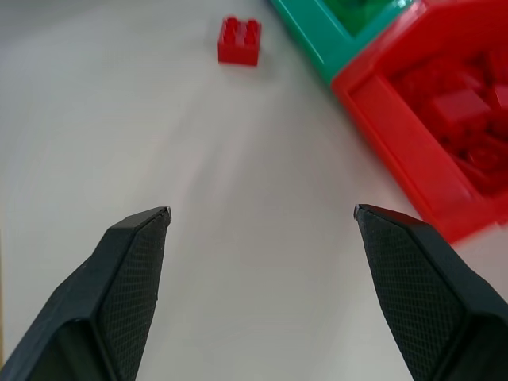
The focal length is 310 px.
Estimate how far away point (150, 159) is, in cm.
21.2
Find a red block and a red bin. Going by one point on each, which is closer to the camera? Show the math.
Red block: pixel (240, 40), depth ≈ 24.2 cm
Red bin: pixel (445, 119), depth ≈ 18.3 cm
Depths: 18.3 < 24.2
Closer to the camera: red bin
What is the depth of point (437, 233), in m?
0.07
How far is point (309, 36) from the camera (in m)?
0.22
